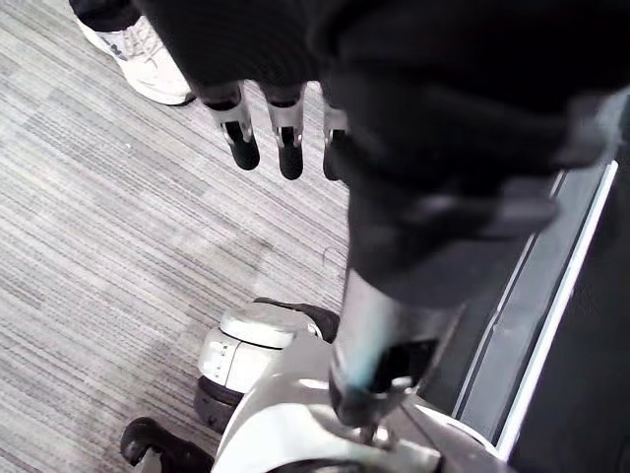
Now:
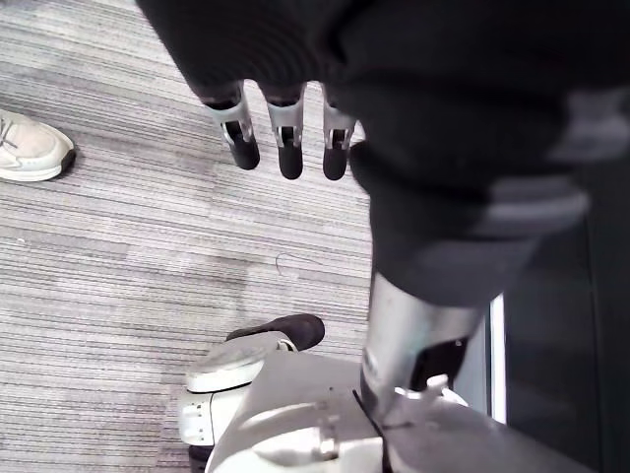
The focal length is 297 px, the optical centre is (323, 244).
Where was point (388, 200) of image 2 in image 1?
on the gripper
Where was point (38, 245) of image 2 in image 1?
[139, 156]
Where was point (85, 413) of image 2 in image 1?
[115, 309]
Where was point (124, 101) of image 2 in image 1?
hidden
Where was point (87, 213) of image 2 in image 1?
[187, 145]
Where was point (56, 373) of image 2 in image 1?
[107, 266]
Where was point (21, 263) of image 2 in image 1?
[120, 164]
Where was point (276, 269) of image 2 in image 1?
[321, 259]
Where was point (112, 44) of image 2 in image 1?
hidden
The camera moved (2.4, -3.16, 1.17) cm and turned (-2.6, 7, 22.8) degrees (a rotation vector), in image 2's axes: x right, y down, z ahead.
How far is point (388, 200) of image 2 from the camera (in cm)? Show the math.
Match in image 1: it moves with the camera, so can't triangulate
Depth by eye: about 6.5 cm
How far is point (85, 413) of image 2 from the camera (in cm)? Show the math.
Match in image 1: (115, 309)
Lens distortion: small
Corrected for the turn = (115, 309) rotated by (2.6, -7, -22.8) degrees = (104, 389)
Shift in y = 389 - 413 = -24 px
Pixels from centre = 389 - 244 = 145 px
Depth = (focal length * move down - pixels from centre * move ahead) / shift = (297 * (-3.16) - 145 * 1.17) / (-24) = (-938.52 - 169.65) / (-24) = -1108.17 / (-24) = 46.2 cm
